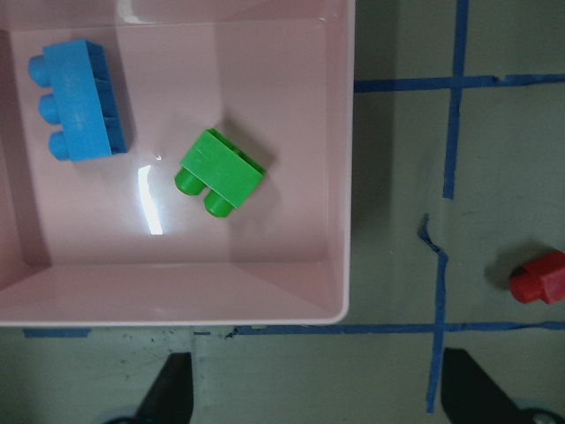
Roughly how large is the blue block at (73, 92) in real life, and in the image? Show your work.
Actual span ≈ 9.3 cm
Edge pixels: (62, 43), (88, 159)
Span in the image = sqrt((88 - 62)^2 + (159 - 43)^2) = 119 px
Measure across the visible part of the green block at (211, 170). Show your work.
Actual span ≈ 6.4 cm
Edge pixels: (187, 152), (247, 198)
Span in the image = sqrt((247 - 187)^2 + (198 - 152)^2) = 76 px
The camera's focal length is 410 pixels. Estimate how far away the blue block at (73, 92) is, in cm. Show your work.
Depth = focal length * actual span / span in the image = 410 * 9.3 / 119 = 32.0 cm
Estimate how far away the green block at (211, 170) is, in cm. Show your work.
Depth = focal length * actual span / span in the image = 410 * 6.4 / 76 = 34.5 cm
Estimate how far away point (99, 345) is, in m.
0.431
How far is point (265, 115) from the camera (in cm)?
36.8
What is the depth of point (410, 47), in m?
0.352
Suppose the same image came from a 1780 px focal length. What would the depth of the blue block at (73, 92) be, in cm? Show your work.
Depth = focal length * actual span / span in the image = 1780 * 9.3 / 119 = 139.1 cm
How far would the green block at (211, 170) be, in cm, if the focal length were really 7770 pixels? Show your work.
Depth = focal length * actual span / span in the image = 7770 * 6.4 / 76 = 654.3 cm
